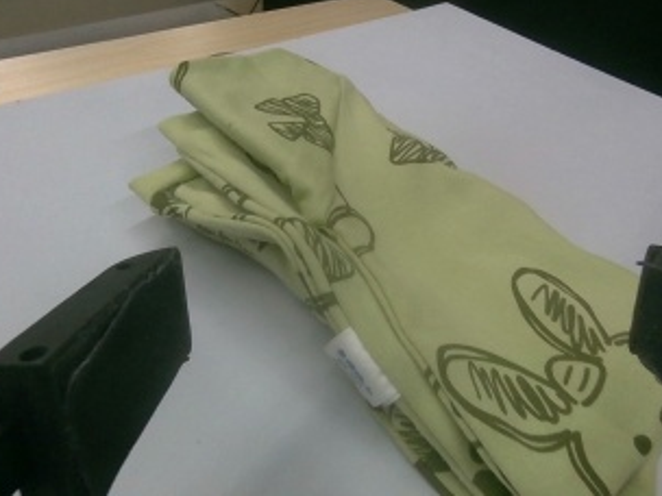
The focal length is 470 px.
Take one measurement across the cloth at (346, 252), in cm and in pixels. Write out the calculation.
Actual span ~ 21.7 cm
Edges: (161, 127), (657, 463)
Span in the image = sqrt((657 - 161)**2 + (463 - 127)**2) = 599 px
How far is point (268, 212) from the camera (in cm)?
16.4
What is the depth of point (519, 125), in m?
0.318
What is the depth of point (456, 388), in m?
0.142
